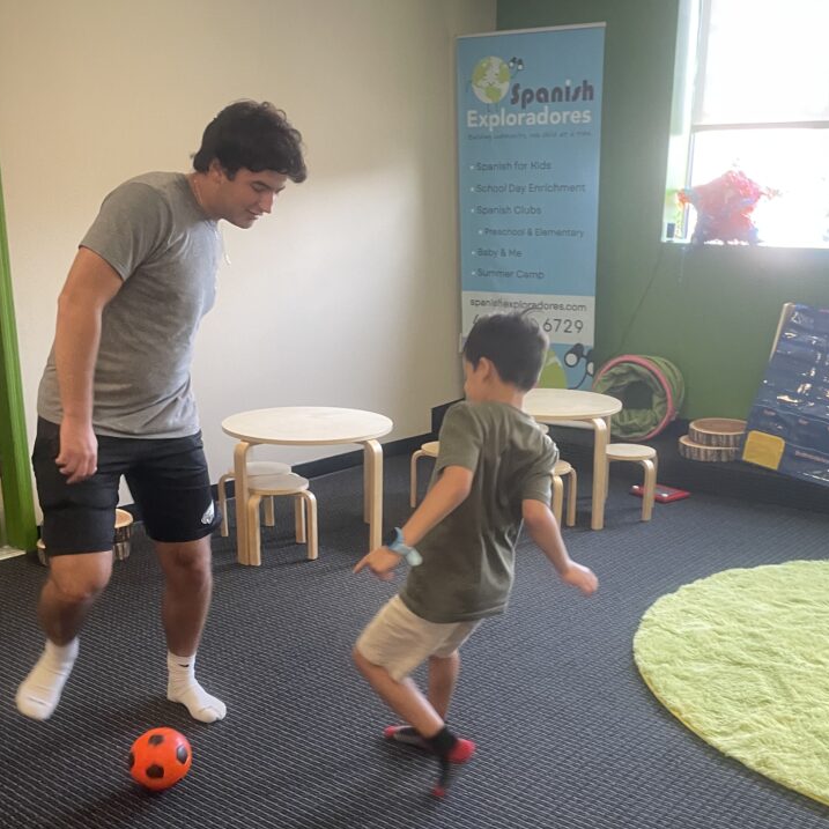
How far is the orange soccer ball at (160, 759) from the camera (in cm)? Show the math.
Endpoints: (160, 727), (160, 791)
Actual span ≈ 14.7 cm
Apparent span = 791 - 727 = 64 px
Focal length ≈ 1060 px
Distance from the camera = focal length * actual span / apparent span = 1060 * 14.7 / 64 = 243.5 cm
